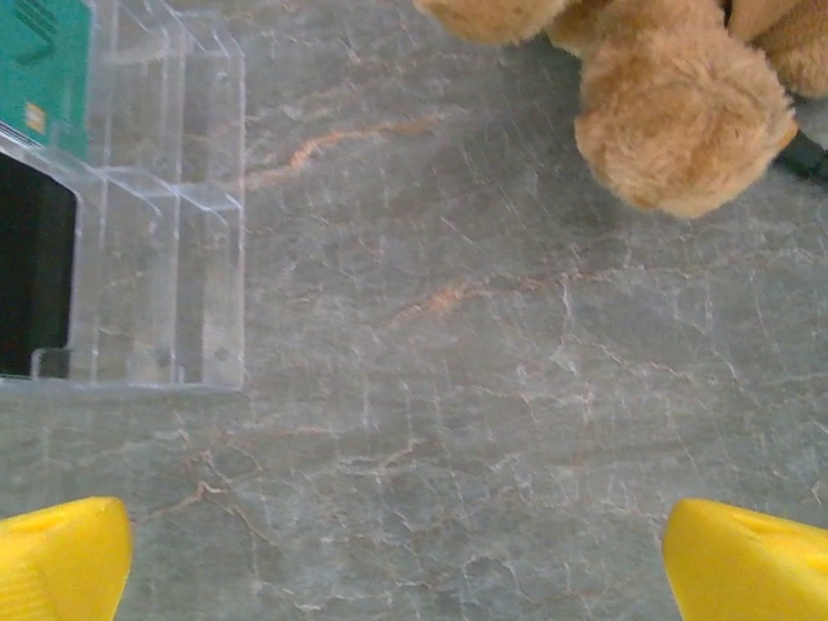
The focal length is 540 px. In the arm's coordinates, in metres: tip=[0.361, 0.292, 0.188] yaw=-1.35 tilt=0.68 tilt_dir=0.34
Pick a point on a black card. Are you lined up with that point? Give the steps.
Black card: pixel (8, 261)
Going straight down, the gripper lands at: (431, 474)
Gap right in the image ≈ -0.161 m
Gap up in the image ≈ 0.083 m
Image right, in the arm's axes = (cos(yaw), sin(yaw)) = (cos(-1.35), sin(-1.35)) = (0.219, -0.976)
Image up, in the arm's axes = (-sin(yaw), cos(yaw)) = (0.976, 0.219)
Move = gap right * image right + gap up * image up = -0.161 * (0.219, -0.976) + 0.083 * (0.976, 0.219) = (0.046, 0.175) m
Target = tip + move = (0.361, 0.292) + (0.046, 0.175) = (0.407, 0.467) m
Distance to move = sqrt(0.046^2 + 0.175^2) = 0.181 m
Lined up (within 0.02 m)? 0.181 >= 0.02, so no
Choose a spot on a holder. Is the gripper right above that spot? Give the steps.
Holder: pixel (171, 205)
Going straight down, the gripper lands at: (431, 474)
Gap right in the image ≈ -0.140 m
Gap up in the image ≈ 0.142 m
Image right, in the arm's axes = (cos(yaw), sin(yaw)) = (cos(-1.35), sin(-1.35)) = (0.219, -0.976)
Image up, in the arm's axes = (-sin(yaw), cos(yaw)) = (0.976, 0.219)
Move = gap right * image right + gap up * image up = -0.140 * (0.219, -0.976) + 0.142 * (0.976, 0.219) = (0.108, 0.168) m
Target = tip + move = (0.361, 0.292) + (0.108, 0.168) = (0.469, 0.460) m
Distance to move = sqrt(0.108^2 + 0.168^2) = 0.200 m
Lined up (within 0.02 m)? 0.200 >= 0.02, so no
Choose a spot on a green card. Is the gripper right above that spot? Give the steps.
Green card: pixel (32, 62)
Going straight down, the gripper lands at: (431, 474)
Gap right in the image ≈ -0.165 m
Gap up in the image ≈ 0.173 m
Image right, in the arm's axes = (cos(yaw), sin(yaw)) = (cos(-1.35), sin(-1.35)) = (0.219, -0.976)
Image up, in the arm's axes = (-sin(yaw), cos(yaw)) = (0.976, 0.219)
Move = gap right * image right + gap up * image up = -0.165 * (0.219, -0.976) + 0.173 * (0.976, 0.219) = (0.133, 0.199) m
Target = tip + move = (0.361, 0.292) + (0.133, 0.199) = (0.494, 0.491) m
Distance to move = sqrt(0.133^2 + 0.199^2) = 0.239 m
Lined up (within 0.02 m)? 0.239 >= 0.02, so no
